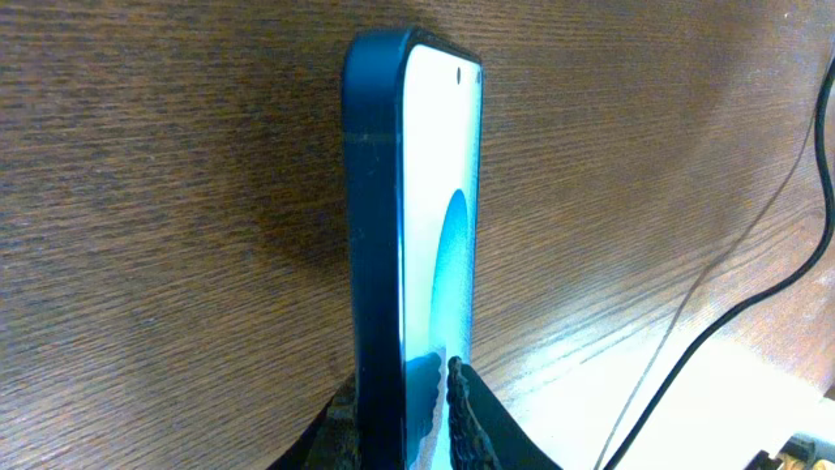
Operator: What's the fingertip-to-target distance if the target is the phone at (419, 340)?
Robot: about 3.5 centimetres
